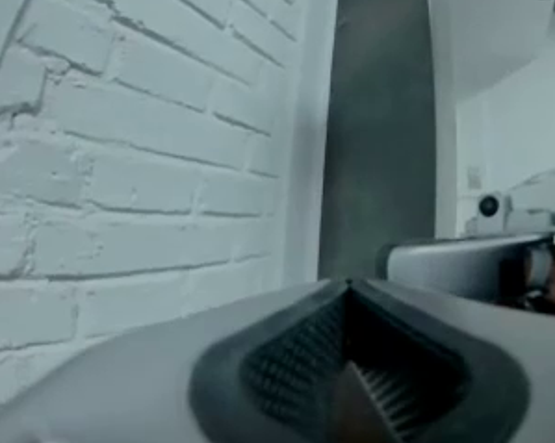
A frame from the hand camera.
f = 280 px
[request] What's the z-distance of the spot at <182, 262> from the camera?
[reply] About 35.0 centimetres
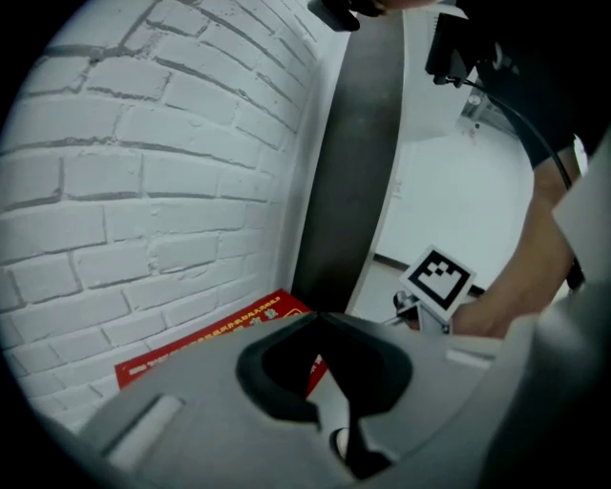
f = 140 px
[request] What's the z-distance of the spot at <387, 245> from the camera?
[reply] About 266.9 centimetres
